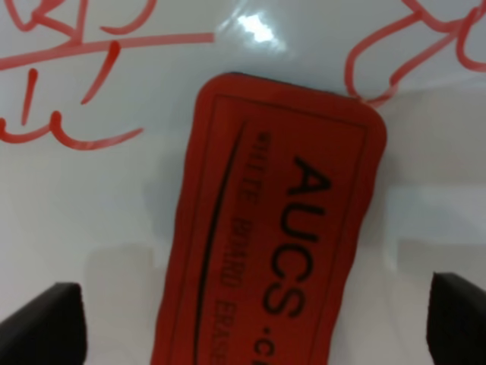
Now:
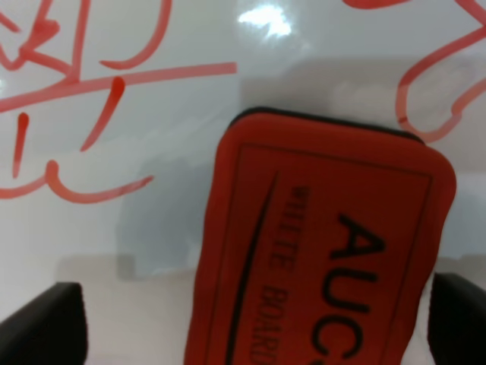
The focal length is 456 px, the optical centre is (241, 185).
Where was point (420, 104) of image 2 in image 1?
[364, 76]
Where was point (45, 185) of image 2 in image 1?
[49, 132]
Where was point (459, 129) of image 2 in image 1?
[395, 98]
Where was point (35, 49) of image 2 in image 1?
[45, 14]
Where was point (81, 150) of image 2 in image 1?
[82, 102]
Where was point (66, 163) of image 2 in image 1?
[68, 115]
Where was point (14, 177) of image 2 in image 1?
[23, 124]
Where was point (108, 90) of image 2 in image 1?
[105, 52]
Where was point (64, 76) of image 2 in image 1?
[69, 38]
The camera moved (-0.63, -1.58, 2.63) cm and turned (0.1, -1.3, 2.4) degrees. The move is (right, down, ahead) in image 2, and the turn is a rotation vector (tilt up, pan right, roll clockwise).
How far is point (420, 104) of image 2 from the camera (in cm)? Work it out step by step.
In image 1: (364, 76)
Lens distortion: small
Without the rotation = (364, 76) rotated by (-0.1, 1.3, -2.4) degrees = (370, 71)
Parallax in x = 370 - 420 = -50 px
Pixels from centre = 370 - 241 = 129 px
Depth = (focal length × move right - pixels from centre × move ahead) / parallax = (456 × (-0.63) - 129 × 2.63) / (-50) = (-287.28 - 339.27) / (-50) = -626.55 / (-50) = 12.5 cm
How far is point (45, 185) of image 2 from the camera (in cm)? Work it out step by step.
In image 1: (49, 132)
Lens distortion: small
Without the rotation = (49, 132) rotated by (-0.1, 1.3, -2.4) degrees = (59, 141)
Parallax in y = 141 - 185 = -44 px
Pixels from centre = 141 - 185 = -44 px
Depth = (focal length × move down - pixels from centre × move ahead) / parallax = (456 × (-1.58) - (-44) × 2.63) / (-44) = (-720.48 - (-115.72)) / (-44) = -604.76 / (-44) = 13.7 cm
